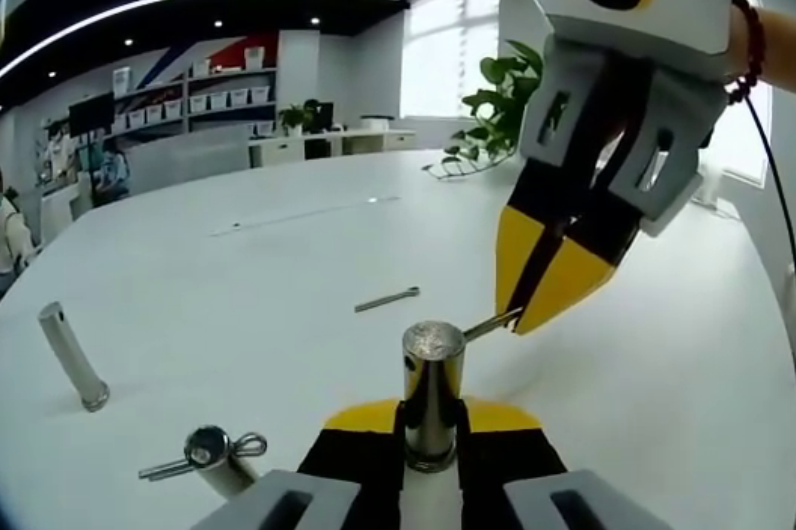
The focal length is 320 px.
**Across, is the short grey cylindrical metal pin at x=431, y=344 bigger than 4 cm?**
nope

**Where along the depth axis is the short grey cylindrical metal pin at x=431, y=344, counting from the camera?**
Around 9.6 cm.

